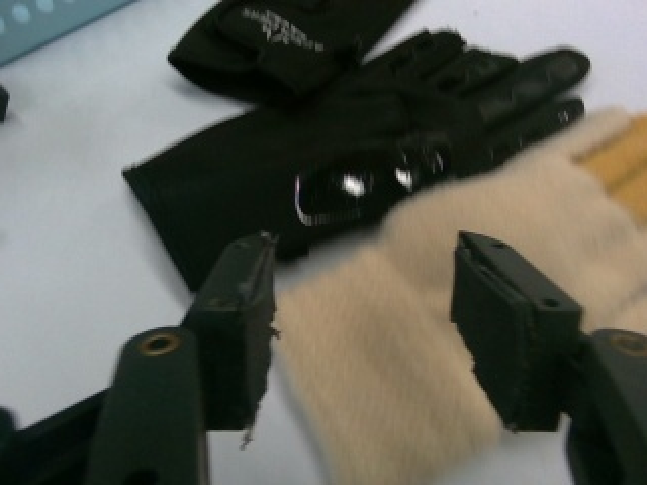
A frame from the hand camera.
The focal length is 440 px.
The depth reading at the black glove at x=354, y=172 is 184 mm.
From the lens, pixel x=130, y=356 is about 65 mm away.
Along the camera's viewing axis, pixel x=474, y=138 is 190 mm out.
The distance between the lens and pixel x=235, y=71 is 219 mm.
